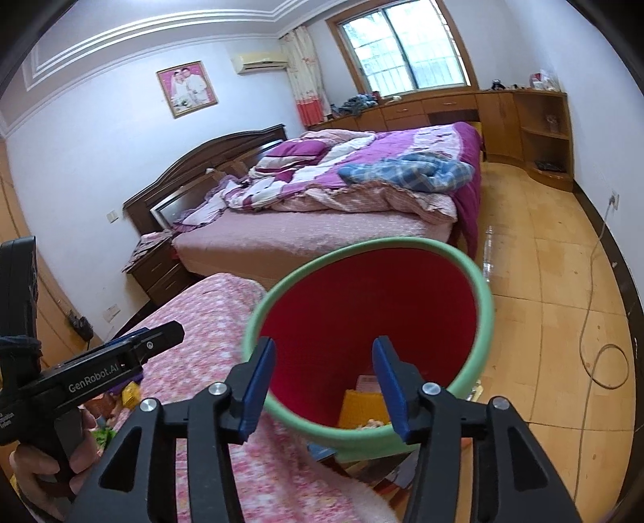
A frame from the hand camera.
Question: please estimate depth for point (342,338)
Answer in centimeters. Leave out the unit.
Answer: 37.3

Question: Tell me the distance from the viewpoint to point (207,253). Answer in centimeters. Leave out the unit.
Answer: 125.8

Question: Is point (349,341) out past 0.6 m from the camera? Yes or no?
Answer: No

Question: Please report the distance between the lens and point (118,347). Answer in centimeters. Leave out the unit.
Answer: 9.3

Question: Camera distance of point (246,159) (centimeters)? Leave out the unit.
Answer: 239.1

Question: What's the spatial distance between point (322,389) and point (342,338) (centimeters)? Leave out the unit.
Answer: 8.7

